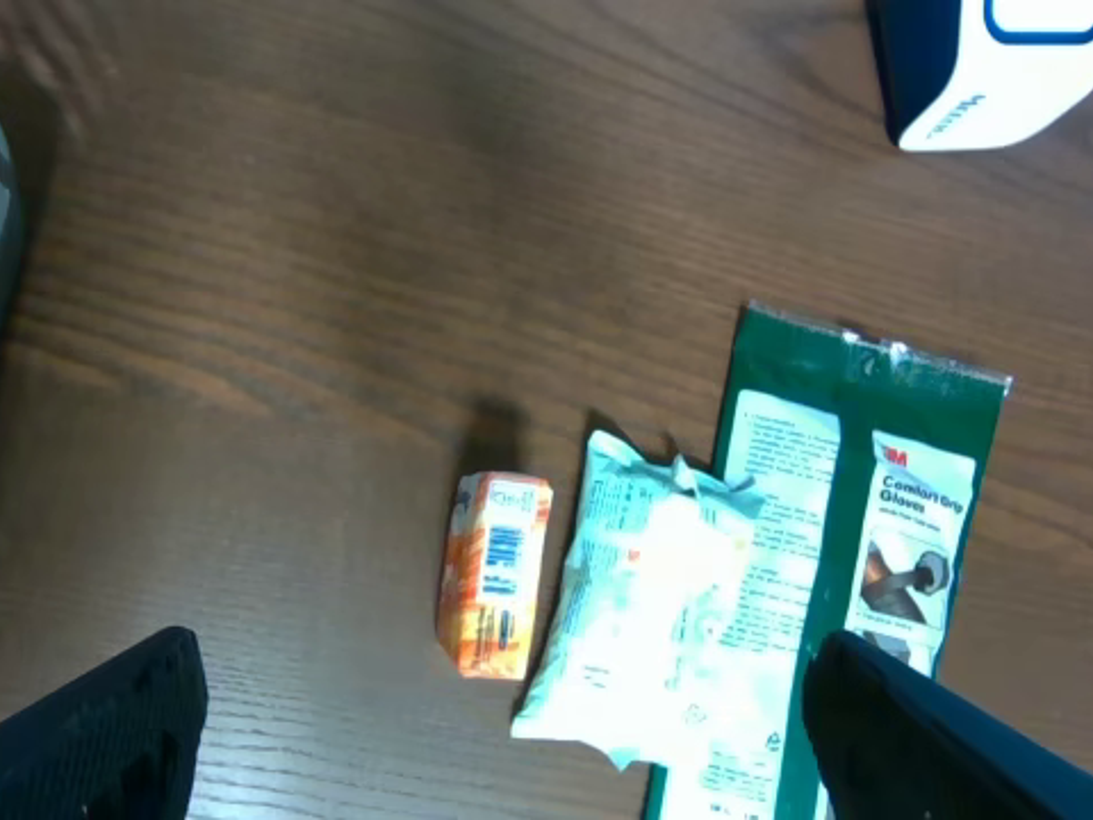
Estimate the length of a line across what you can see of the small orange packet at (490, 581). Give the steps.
True size ≈ 7.4 cm
Edge pixels: (477, 675), (506, 472)
Size in the image = sqrt((506 - 477)^2 + (675 - 472)^2) = 205 px
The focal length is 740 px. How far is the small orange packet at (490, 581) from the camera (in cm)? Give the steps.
Distance = focal length * true size / size in the image = 740 * 7.4 / 205 = 26.7 cm
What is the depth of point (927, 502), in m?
0.353
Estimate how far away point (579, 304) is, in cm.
34.8
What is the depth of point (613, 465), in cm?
32.4
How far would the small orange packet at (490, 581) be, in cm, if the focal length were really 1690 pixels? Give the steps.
Distance = focal length * true size / size in the image = 1690 * 7.4 / 205 = 61.0 cm
